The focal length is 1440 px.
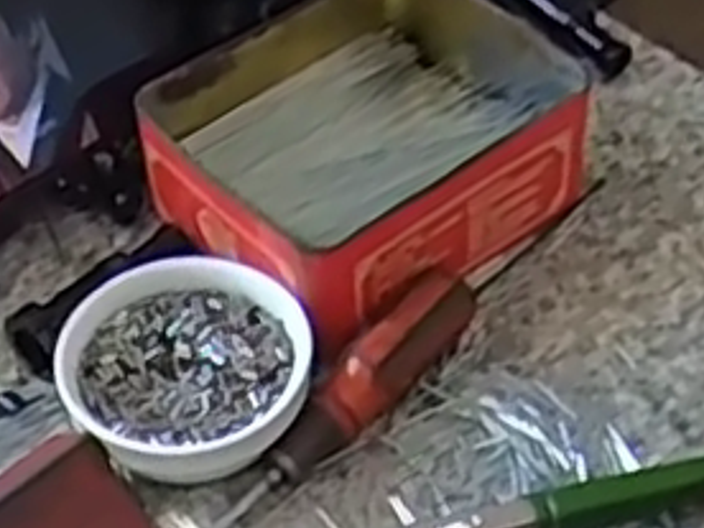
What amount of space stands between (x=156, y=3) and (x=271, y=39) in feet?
0.135

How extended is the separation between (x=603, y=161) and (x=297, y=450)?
0.538 feet

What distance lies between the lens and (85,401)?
1.348 ft

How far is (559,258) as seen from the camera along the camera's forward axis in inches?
18.72

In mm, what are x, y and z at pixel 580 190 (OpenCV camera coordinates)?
(77, -25, 489)

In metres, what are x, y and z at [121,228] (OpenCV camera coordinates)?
(-0.079, -0.012, 0.490)

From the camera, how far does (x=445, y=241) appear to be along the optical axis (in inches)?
17.69

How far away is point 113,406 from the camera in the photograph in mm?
413

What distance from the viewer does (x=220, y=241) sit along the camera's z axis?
17.90 inches

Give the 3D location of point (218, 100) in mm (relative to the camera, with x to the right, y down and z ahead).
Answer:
(-46, -55, 489)

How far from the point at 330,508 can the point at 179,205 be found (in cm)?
11.9

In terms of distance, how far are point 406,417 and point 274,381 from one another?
4.3 centimetres

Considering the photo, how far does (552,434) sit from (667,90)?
0.170 m

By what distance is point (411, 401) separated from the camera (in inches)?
16.96

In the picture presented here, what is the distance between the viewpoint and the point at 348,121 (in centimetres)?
51.8

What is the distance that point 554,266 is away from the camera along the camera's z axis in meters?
0.472

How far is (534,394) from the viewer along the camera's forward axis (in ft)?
1.415

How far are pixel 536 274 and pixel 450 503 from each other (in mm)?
94
